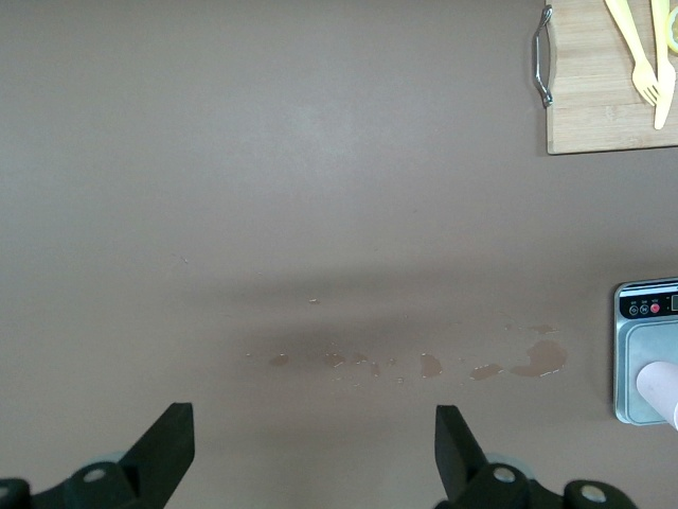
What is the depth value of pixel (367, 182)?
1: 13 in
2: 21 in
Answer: 2: 21 in
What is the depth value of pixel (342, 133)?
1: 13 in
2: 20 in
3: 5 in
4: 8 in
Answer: 2: 20 in
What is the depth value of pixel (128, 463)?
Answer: 5 in
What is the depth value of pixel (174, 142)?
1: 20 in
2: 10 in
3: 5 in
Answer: 1: 20 in
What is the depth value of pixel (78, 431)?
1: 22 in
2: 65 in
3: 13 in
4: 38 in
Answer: 1: 22 in
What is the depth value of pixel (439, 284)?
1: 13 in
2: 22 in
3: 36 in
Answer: 2: 22 in
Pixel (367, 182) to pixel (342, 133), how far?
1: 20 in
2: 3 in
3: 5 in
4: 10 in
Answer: 2: 3 in
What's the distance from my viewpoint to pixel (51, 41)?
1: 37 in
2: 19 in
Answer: 2: 19 in
